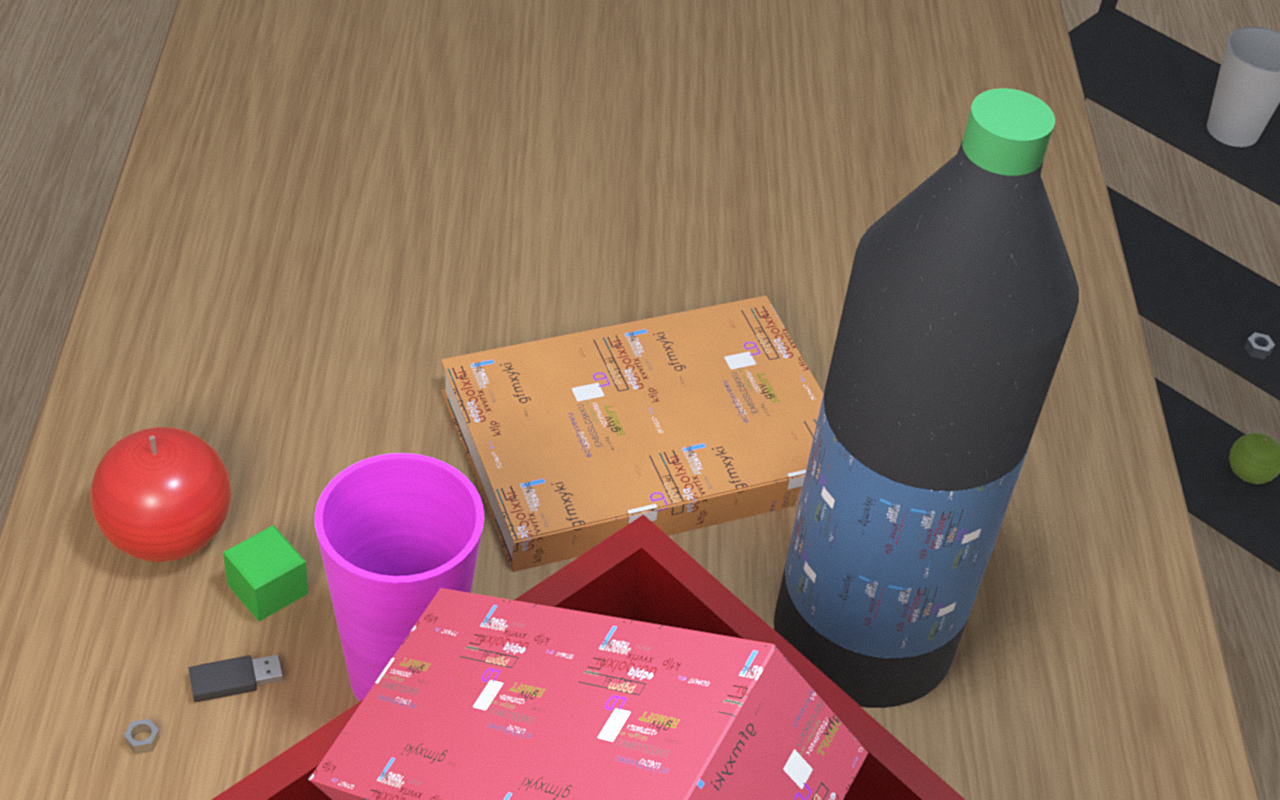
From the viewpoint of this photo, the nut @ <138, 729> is 801 mm away.
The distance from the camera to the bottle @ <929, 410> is 701 mm.
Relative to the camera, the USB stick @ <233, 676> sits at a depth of 819 mm.
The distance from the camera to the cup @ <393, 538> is 806 mm.
